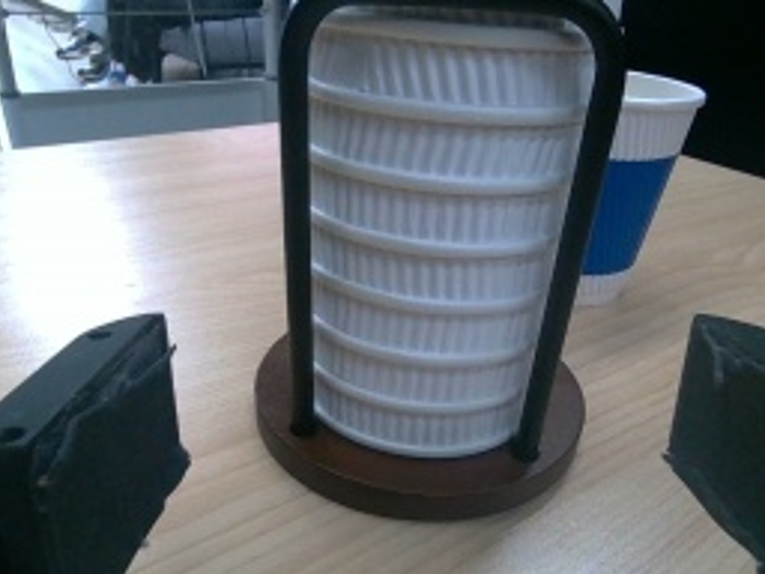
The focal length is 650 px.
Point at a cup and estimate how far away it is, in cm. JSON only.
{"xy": [635, 162], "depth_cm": 25.1}
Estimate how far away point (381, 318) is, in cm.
16.3
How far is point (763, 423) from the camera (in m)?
0.084
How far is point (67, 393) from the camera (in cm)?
7.6
